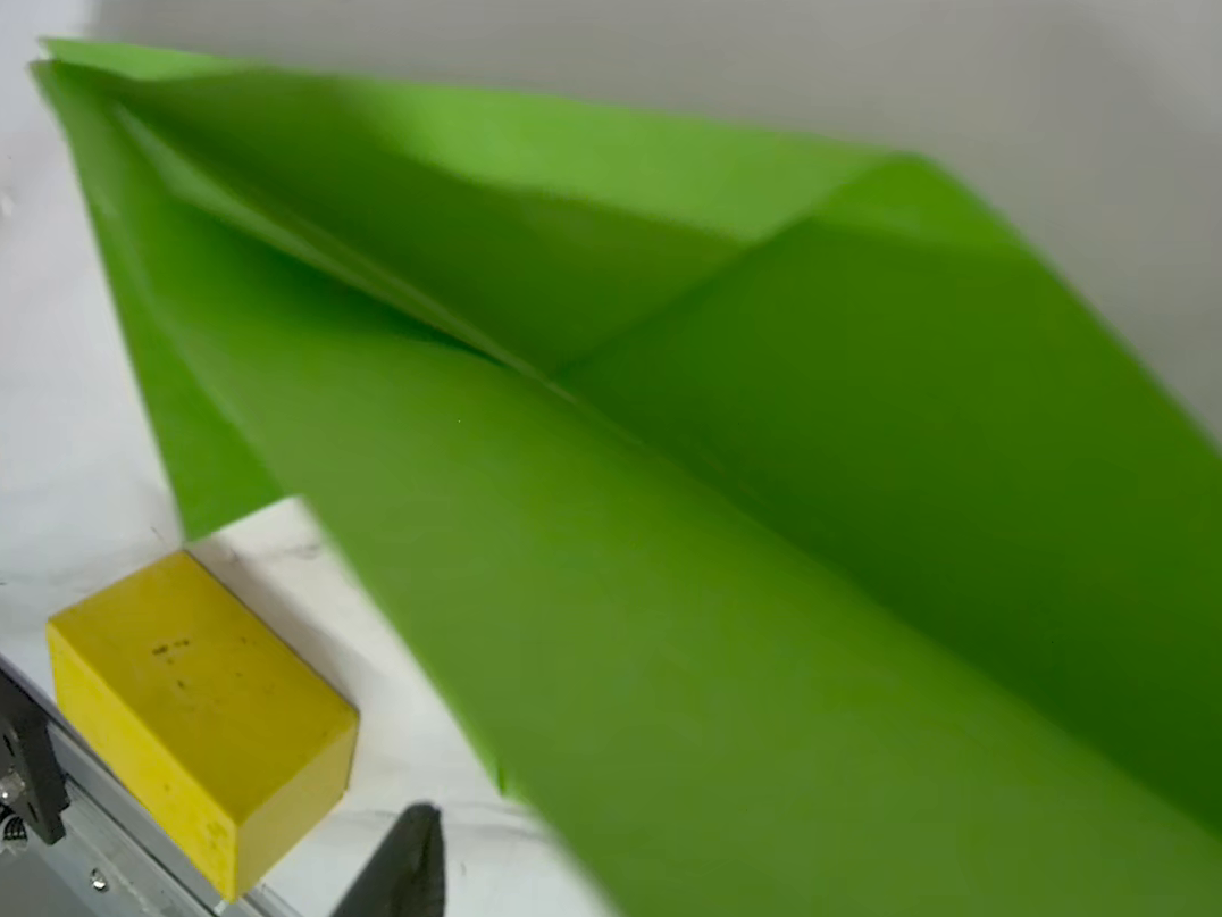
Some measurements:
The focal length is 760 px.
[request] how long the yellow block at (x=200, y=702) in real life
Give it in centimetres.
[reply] 6 cm.
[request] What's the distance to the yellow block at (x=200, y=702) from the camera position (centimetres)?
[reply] 15 cm.
